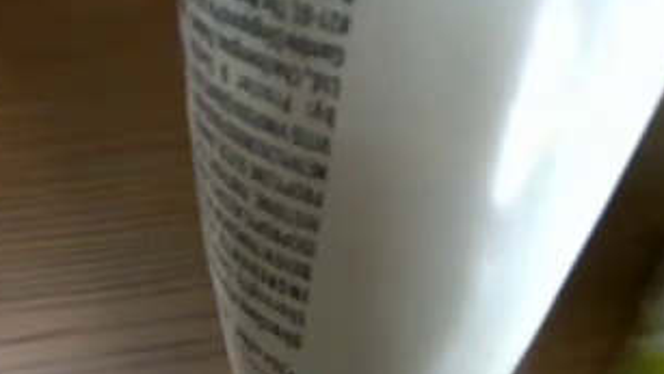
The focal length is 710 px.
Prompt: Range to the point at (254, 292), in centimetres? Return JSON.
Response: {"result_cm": 7.0}

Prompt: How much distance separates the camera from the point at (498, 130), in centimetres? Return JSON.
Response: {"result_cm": 6.0}

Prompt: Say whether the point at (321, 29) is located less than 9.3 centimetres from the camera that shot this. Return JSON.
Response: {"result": true}

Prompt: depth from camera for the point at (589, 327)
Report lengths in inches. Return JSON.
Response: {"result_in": 6.0}

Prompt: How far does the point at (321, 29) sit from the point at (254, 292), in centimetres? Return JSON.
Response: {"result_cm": 2.7}

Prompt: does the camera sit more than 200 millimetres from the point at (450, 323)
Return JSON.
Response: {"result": false}

